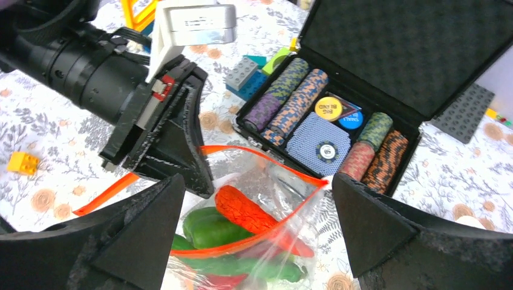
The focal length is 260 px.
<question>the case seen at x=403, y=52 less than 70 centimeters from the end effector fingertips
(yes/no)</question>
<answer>yes</answer>
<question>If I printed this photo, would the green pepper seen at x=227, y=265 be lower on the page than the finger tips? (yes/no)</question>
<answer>yes</answer>
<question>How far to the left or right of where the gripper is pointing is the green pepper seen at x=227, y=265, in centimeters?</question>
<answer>3 centimeters left</answer>
